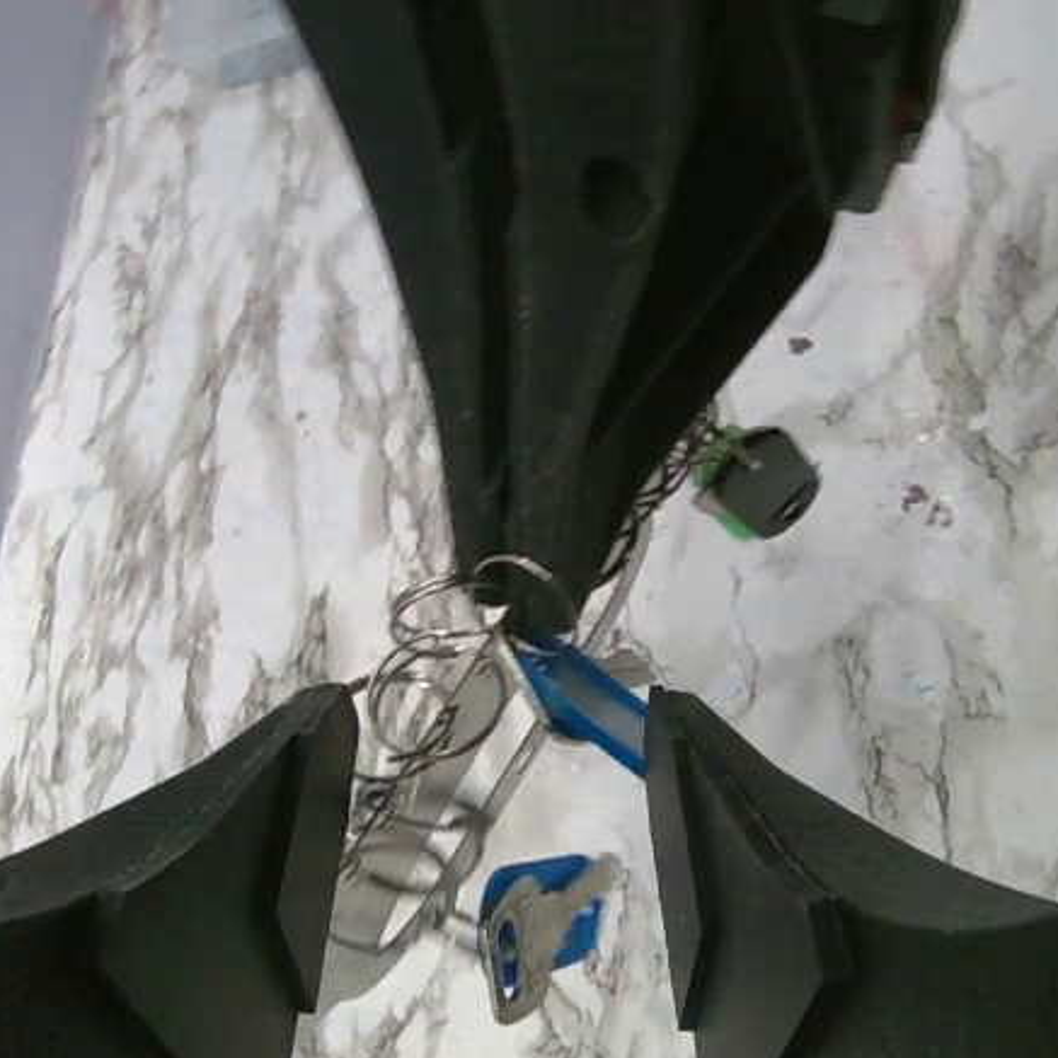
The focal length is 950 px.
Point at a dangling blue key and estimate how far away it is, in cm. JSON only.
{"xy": [589, 703], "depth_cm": 15.6}
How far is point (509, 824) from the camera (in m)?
0.399
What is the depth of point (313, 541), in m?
0.495
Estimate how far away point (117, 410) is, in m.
0.618
